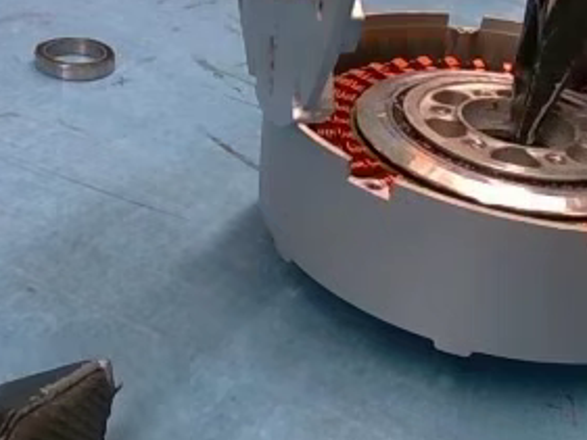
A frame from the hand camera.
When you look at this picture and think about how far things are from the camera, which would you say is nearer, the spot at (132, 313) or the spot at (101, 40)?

the spot at (132, 313)

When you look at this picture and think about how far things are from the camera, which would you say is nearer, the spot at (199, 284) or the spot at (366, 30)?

the spot at (199, 284)

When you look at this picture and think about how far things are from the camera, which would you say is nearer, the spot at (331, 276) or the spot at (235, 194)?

the spot at (331, 276)

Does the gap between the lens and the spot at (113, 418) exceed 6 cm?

yes

